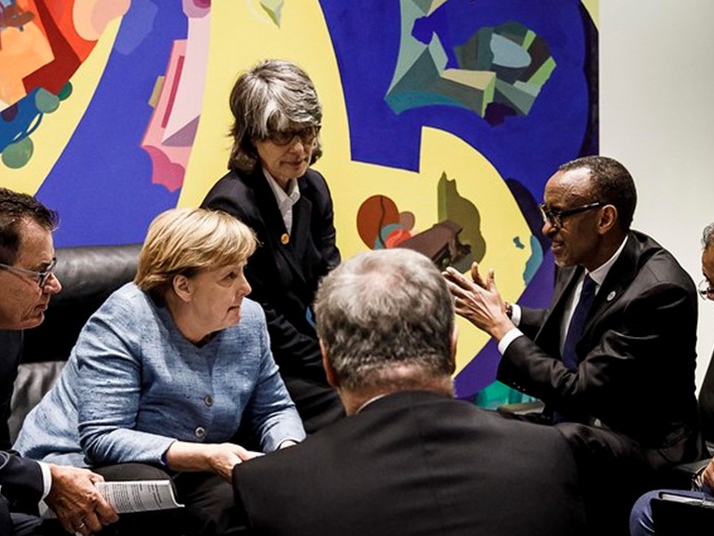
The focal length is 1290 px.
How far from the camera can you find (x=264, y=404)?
373 cm

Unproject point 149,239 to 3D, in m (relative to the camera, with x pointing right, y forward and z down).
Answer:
(-0.57, 3.52, -0.08)

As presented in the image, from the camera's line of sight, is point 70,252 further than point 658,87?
No

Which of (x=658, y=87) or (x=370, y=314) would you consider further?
(x=658, y=87)

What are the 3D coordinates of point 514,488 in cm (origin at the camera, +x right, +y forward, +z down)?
(25, 207, 35)

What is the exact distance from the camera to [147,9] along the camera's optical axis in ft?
14.9

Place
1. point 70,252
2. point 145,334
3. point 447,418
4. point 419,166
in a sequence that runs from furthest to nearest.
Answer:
point 419,166 → point 70,252 → point 145,334 → point 447,418

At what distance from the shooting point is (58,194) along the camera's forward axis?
4.49 m

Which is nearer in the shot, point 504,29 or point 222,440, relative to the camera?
point 222,440

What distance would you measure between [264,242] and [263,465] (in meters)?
2.25

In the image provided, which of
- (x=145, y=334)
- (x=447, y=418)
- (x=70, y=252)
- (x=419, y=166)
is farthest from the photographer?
(x=419, y=166)

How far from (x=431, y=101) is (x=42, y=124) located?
1.53m

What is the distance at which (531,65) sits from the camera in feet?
17.3

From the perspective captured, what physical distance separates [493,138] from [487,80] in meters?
0.24

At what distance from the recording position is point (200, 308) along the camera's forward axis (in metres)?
3.50

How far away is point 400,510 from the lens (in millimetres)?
2018

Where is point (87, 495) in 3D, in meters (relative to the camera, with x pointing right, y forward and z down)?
(-0.68, 3.25, 0.57)

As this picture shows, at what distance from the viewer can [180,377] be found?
3.52 meters

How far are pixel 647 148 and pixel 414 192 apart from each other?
1089mm

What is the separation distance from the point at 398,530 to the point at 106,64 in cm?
290

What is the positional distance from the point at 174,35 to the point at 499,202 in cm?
153

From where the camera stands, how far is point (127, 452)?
3408 mm

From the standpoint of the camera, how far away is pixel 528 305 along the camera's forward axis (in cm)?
545
